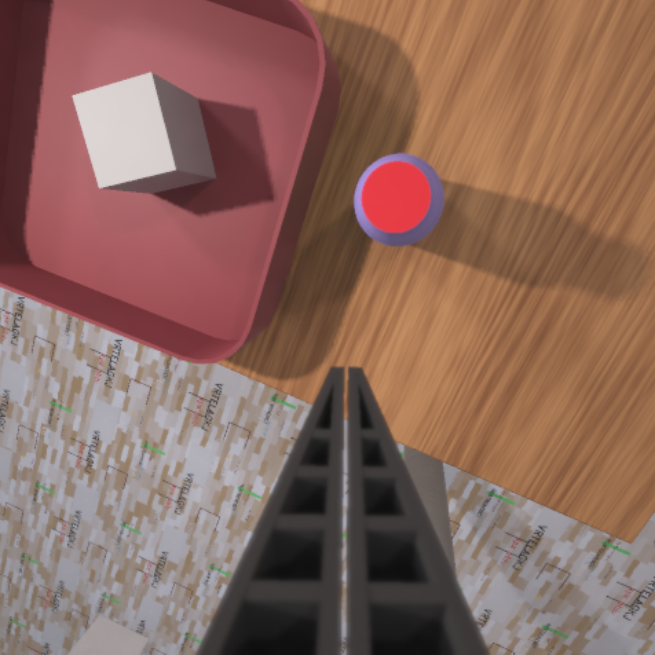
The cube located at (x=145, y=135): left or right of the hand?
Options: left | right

left

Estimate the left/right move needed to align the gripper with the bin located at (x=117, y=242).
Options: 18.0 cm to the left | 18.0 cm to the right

18.0 cm to the left

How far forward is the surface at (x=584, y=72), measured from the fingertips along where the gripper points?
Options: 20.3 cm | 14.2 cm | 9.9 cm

20.3 cm

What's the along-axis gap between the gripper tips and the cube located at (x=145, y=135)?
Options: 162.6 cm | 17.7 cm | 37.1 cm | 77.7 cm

17.7 cm

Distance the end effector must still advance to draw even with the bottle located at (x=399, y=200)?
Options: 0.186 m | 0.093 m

0.093 m

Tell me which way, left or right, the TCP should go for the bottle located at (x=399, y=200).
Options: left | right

right

